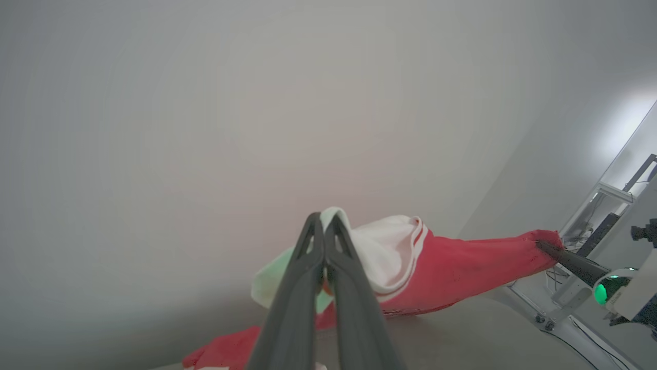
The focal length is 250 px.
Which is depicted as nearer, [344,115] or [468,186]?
[344,115]

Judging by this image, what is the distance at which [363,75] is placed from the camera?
0.316 m

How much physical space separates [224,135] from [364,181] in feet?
0.723

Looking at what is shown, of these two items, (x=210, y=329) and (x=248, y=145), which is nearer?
(x=248, y=145)

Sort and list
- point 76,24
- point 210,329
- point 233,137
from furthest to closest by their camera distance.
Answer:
point 210,329
point 233,137
point 76,24

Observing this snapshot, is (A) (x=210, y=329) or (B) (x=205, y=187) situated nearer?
(B) (x=205, y=187)

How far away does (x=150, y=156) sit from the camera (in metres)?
0.278

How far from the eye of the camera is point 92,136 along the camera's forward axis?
0.813 feet

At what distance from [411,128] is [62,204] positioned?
45.9cm

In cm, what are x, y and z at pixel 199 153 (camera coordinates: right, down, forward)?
(-15.3, -5.0, 29.6)

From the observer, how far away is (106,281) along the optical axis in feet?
1.087

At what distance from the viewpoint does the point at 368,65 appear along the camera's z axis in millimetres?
312

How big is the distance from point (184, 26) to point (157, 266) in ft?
1.002

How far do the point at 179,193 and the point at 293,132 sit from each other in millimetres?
162

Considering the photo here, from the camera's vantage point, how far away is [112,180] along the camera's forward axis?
10.85 inches

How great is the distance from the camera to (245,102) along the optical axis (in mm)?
283

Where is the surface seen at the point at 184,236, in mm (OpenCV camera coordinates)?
(-200, 56, 343)

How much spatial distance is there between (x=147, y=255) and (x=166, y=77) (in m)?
0.235

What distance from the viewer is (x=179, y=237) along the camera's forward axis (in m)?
0.341

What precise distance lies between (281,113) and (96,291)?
1.164ft

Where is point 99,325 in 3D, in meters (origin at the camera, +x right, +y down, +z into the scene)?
(-0.346, 0.196, 0.359)

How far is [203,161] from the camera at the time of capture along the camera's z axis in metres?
0.302

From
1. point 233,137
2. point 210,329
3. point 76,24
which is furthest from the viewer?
point 210,329
